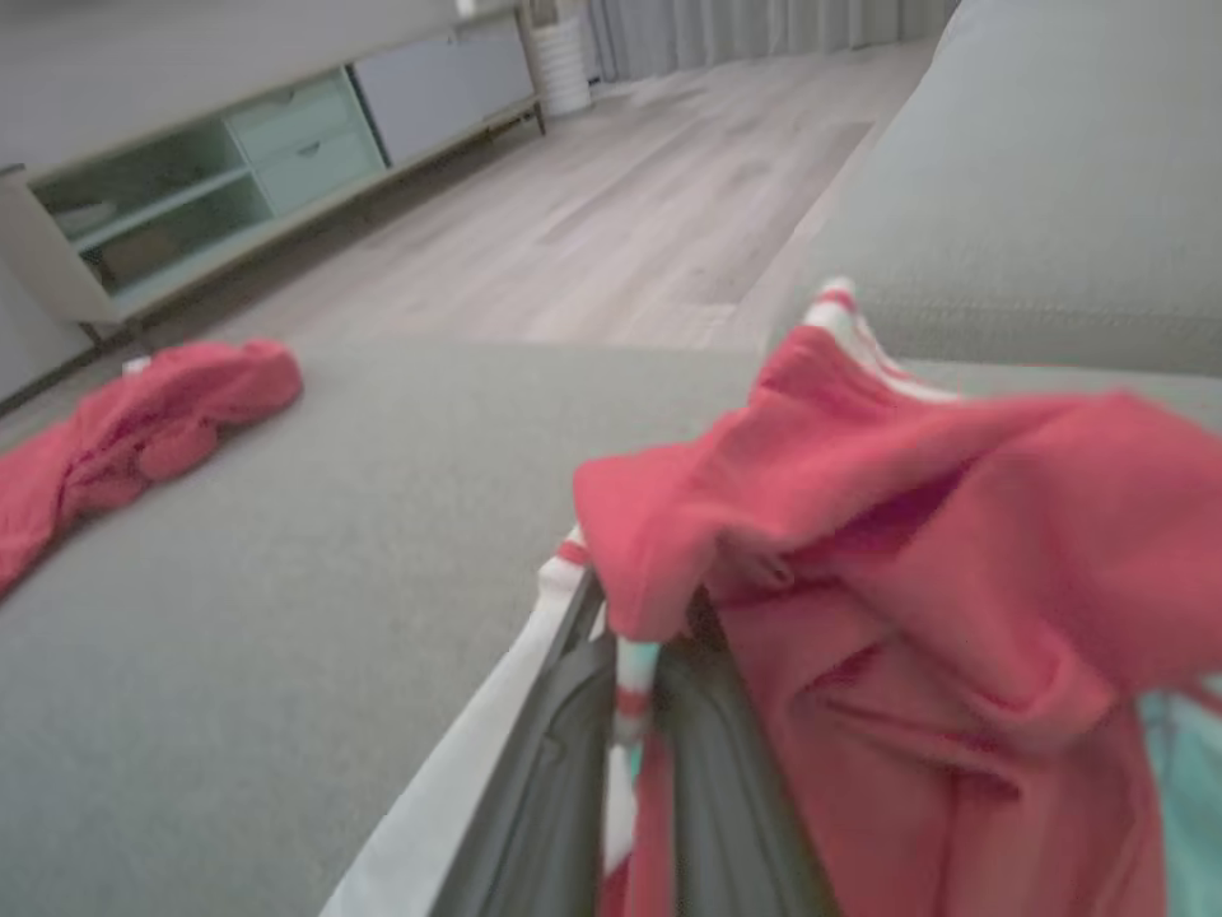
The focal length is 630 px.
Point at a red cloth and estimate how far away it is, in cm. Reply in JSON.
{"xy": [136, 437], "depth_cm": 38.6}
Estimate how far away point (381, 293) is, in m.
1.731
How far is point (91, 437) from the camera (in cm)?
37.9
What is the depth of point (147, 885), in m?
0.201
